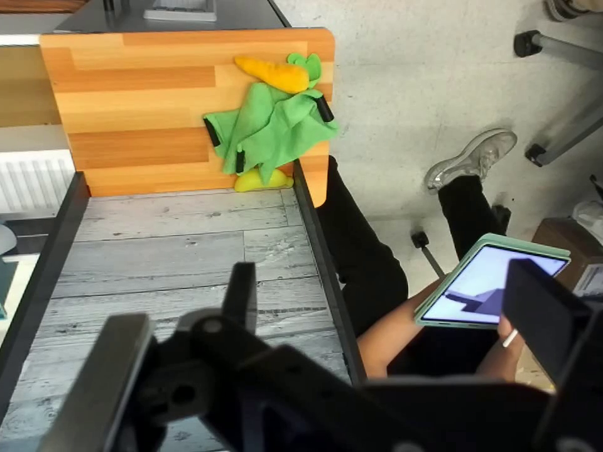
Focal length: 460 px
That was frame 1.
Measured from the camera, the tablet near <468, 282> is 82.4 cm away.
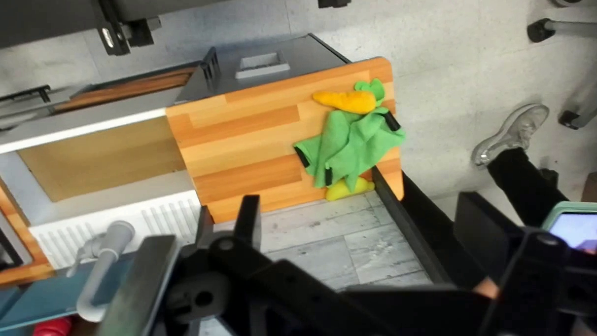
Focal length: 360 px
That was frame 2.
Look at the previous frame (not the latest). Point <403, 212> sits 155.9 cm from the camera.
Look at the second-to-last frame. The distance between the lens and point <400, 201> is 153.0 cm.
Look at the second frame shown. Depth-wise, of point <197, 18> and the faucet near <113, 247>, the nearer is the faucet near <113, 247>.
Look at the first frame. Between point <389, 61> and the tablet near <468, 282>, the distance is 70.3 cm.
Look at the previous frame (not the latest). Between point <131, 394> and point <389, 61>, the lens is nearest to point <131, 394>.
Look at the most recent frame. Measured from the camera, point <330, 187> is 68.2 cm away.
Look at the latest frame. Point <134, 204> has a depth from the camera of 68.4 cm.
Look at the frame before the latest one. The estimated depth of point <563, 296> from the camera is 12.9 cm.
